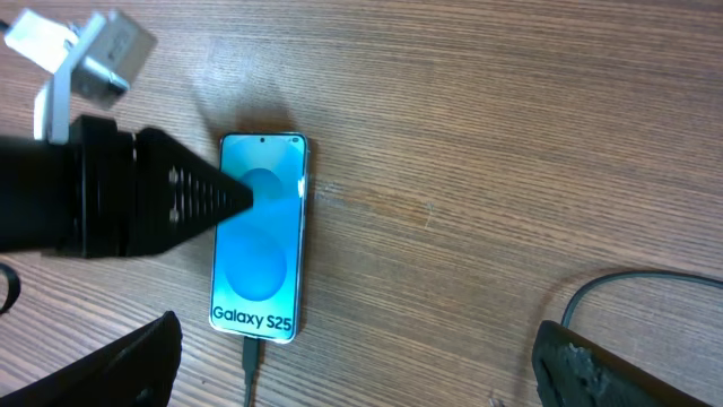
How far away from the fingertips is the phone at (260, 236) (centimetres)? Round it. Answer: ~18 cm.
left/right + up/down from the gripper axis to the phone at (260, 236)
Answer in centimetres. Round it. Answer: Left: 7 cm and down: 6 cm.
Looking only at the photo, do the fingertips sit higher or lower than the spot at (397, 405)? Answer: Higher.
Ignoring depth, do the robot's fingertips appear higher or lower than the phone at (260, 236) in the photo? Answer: Lower.
